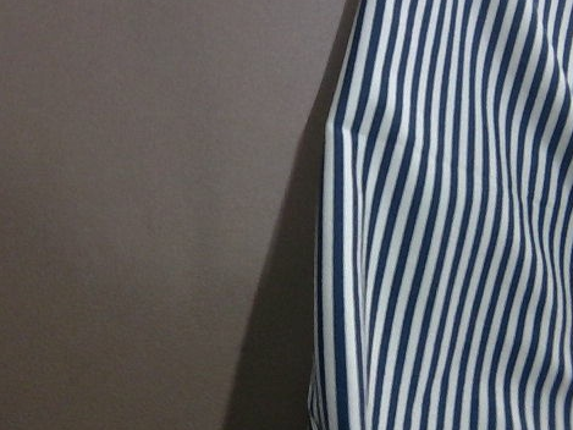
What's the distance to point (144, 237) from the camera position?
205 millimetres

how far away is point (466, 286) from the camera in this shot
256 millimetres

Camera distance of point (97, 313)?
198 millimetres

